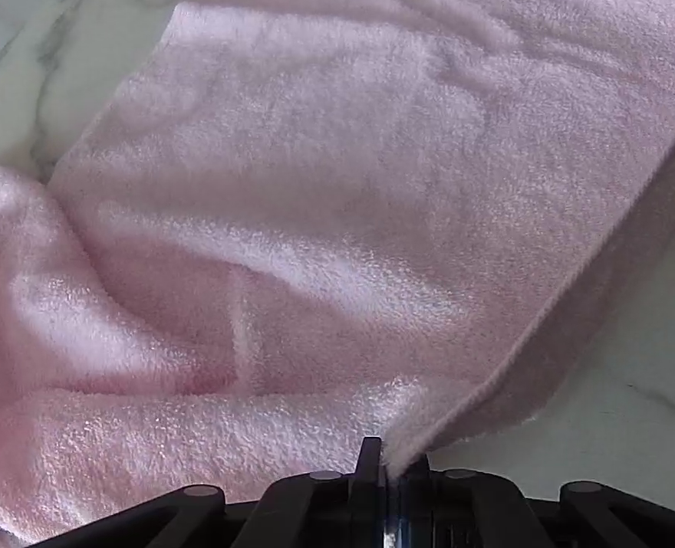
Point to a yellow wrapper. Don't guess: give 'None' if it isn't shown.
None

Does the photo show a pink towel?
yes

